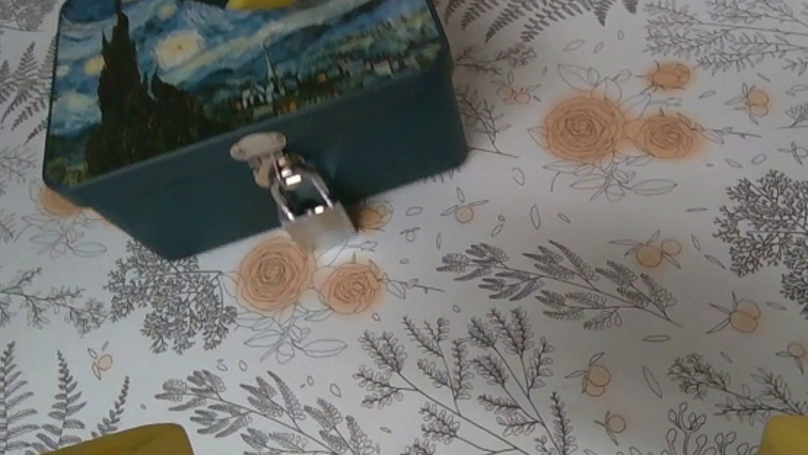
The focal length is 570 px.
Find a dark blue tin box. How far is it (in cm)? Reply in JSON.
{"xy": [247, 99], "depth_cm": 23.0}
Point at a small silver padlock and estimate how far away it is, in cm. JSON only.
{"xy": [314, 209], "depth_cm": 26.1}
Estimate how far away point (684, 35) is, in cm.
31.5
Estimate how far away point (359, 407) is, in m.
0.247
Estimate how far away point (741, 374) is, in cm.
23.2
